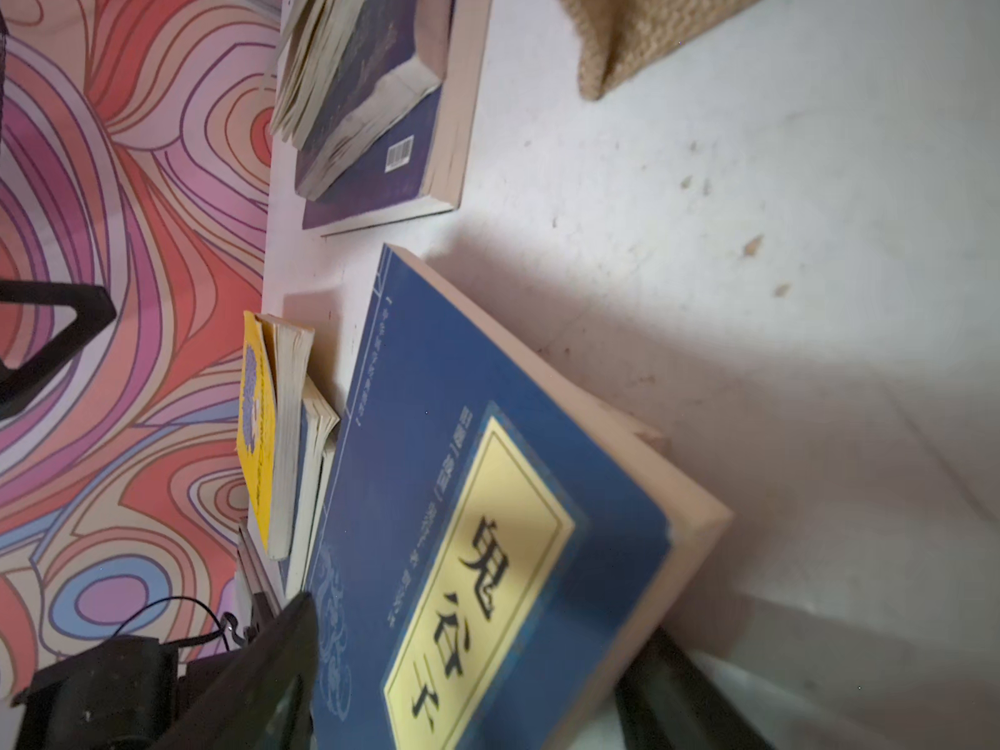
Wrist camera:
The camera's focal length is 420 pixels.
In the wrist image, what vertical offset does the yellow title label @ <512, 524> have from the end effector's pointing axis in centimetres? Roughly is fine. 2 cm up
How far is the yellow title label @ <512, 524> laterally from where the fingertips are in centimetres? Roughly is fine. 1 cm to the right
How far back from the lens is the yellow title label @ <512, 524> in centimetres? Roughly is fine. 9 cm
